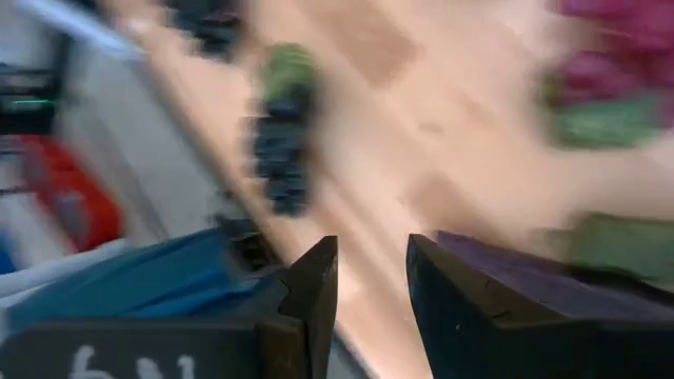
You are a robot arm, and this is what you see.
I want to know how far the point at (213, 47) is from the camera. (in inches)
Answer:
Approx. 13.0 inches.
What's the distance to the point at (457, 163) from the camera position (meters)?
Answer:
Approx. 0.249 meters.
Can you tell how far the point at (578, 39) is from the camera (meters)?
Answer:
Approx. 0.199 meters.
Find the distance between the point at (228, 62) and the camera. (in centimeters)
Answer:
Approx. 34.9 centimeters.
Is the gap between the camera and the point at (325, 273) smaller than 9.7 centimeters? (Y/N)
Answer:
Y.
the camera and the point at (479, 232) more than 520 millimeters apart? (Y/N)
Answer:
N.
